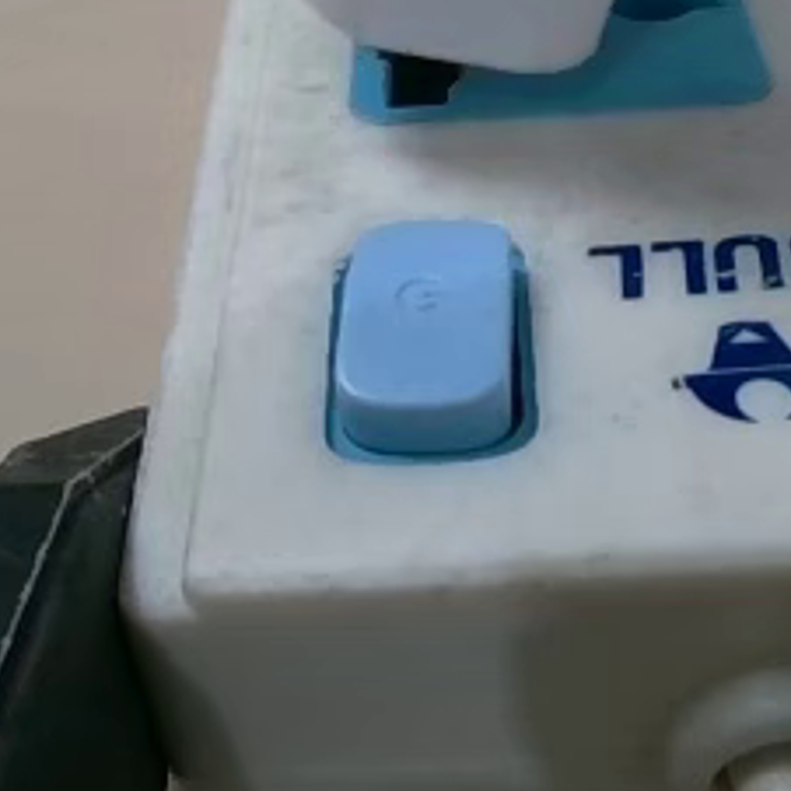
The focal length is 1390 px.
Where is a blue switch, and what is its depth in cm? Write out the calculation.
Location: (421, 327)
Endpoints: (337, 339), (512, 339)
Apparent size = 512 - 337 = 175 px
Actual size ≈ 1.0 cm
Distance from the camera = focal length * actual size / apparent size = 1390 * 1.0 / 175 = 7.9 cm
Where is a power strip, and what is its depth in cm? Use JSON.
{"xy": [764, 502], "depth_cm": 7.5}
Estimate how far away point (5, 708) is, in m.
0.062
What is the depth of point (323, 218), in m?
0.094
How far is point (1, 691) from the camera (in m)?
0.062
